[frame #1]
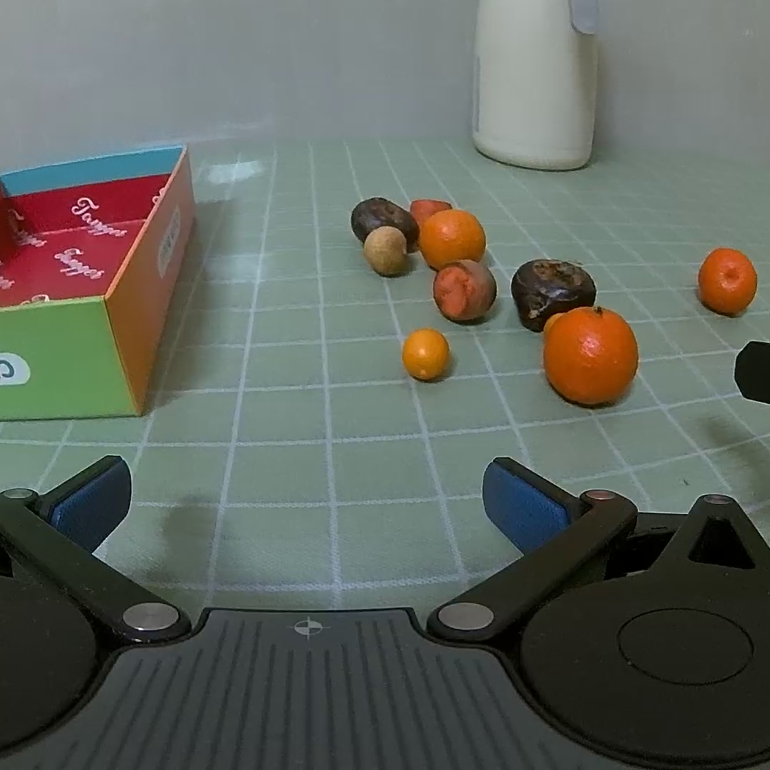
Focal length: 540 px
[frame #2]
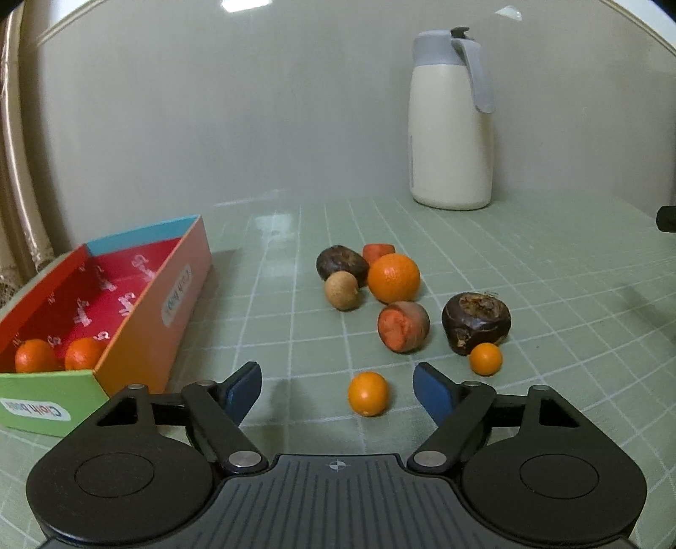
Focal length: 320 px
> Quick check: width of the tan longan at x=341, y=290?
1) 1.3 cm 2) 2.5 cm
2)
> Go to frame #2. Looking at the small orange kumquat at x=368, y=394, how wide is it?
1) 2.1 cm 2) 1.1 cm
1)
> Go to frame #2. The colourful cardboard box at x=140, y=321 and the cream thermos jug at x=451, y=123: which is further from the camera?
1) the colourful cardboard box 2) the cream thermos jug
2)
